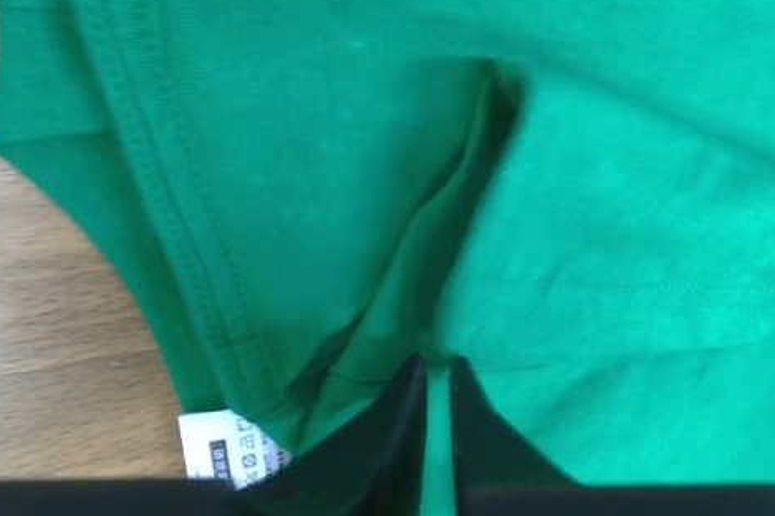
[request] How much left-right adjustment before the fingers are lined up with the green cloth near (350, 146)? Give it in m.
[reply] left 0.018 m
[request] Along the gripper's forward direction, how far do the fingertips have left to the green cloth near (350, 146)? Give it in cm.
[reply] 3.2 cm
